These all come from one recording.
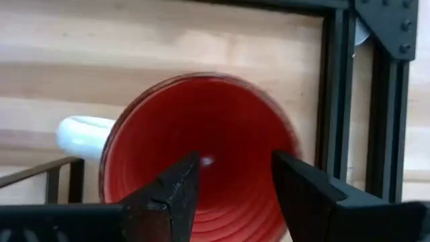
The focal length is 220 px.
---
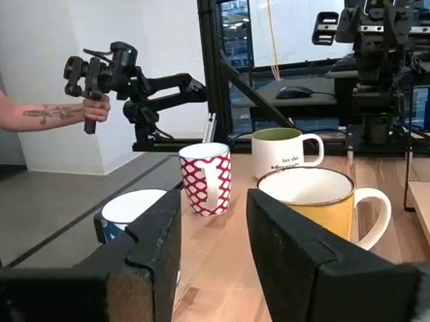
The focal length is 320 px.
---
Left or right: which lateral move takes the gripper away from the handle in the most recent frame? left
